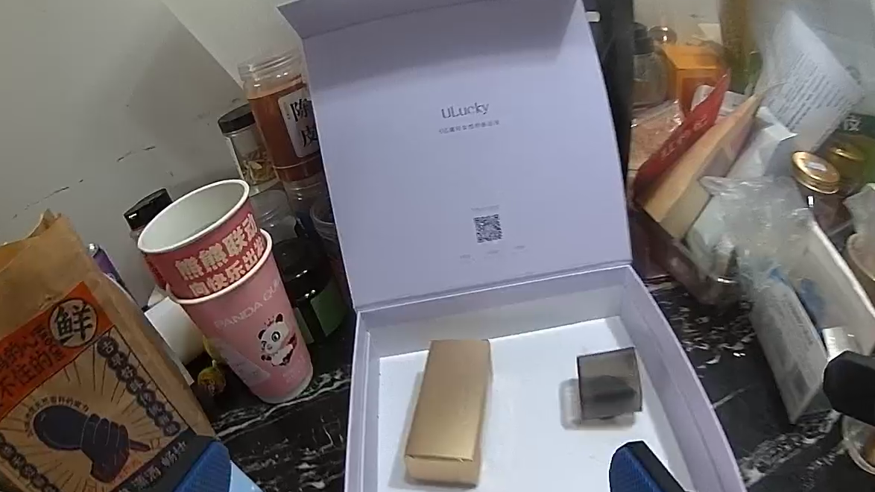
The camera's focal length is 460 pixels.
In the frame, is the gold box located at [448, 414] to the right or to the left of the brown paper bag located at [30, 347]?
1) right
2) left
1)
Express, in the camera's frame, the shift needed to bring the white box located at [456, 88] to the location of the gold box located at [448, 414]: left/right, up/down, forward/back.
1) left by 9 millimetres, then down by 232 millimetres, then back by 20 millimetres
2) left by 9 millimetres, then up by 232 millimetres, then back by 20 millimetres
1)
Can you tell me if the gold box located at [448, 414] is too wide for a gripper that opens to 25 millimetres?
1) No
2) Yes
2)
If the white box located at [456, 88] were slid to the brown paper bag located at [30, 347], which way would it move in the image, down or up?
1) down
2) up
1)
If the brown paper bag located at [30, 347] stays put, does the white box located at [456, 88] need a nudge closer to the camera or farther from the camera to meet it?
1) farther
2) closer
2)
